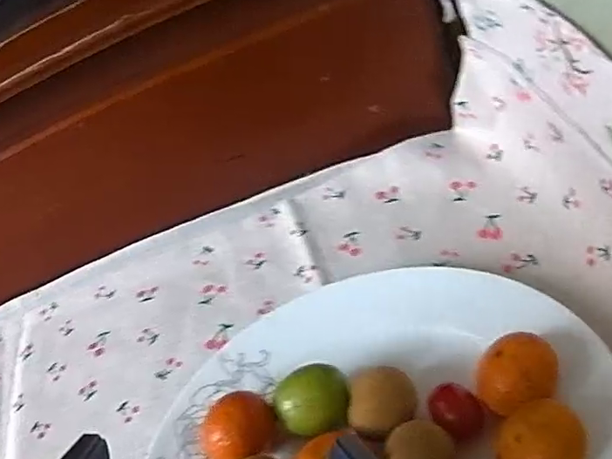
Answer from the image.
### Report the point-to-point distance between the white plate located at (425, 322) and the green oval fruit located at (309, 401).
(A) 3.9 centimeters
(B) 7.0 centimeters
B

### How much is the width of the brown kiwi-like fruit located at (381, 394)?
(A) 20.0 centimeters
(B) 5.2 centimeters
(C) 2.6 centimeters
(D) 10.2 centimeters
C

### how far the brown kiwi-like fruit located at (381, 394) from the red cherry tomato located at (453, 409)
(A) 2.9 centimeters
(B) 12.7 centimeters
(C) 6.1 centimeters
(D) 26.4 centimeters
A

